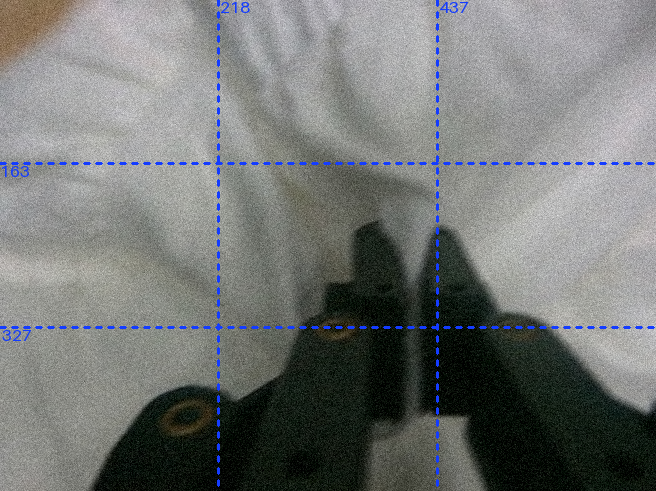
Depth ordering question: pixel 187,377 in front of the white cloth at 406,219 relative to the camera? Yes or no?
no
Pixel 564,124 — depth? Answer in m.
roughly 0.131 metres
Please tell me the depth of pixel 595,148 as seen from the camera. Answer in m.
roughly 0.127 metres
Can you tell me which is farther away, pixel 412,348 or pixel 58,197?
pixel 58,197
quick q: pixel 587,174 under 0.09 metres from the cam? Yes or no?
no
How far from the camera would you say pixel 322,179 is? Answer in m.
roughly 0.121 metres
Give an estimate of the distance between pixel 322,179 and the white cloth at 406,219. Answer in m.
roughly 0.032 metres
